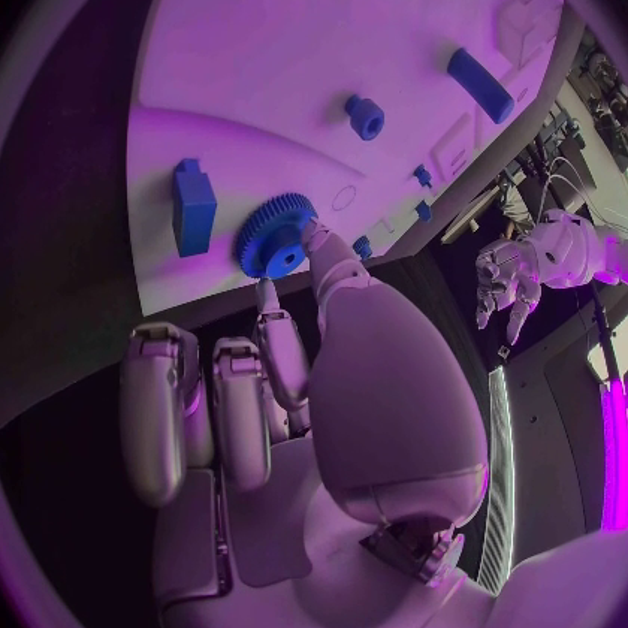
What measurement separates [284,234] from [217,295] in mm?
79

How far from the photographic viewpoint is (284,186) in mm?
107

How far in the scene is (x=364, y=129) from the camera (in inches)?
2.58

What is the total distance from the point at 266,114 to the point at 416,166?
174mm

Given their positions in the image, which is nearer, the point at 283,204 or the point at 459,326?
the point at 283,204

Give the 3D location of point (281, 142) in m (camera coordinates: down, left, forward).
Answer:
(-0.065, 0.016, 0.082)

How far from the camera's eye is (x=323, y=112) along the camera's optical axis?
0.066m

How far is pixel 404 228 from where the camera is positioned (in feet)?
1.044

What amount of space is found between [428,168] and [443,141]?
3.8 cm

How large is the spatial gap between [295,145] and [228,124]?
0.036 m

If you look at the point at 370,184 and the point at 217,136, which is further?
the point at 370,184

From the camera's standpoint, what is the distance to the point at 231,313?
0.674 feet

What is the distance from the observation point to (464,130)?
131 mm

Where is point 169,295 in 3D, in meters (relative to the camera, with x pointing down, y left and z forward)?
(-0.010, 0.096, 0.115)

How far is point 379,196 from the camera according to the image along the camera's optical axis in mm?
178

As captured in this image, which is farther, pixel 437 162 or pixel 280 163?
pixel 437 162

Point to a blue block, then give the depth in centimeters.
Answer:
[192,207], 5.5 centimeters

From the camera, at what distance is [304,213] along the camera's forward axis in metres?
0.119

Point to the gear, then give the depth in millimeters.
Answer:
(275, 234), 118 millimeters
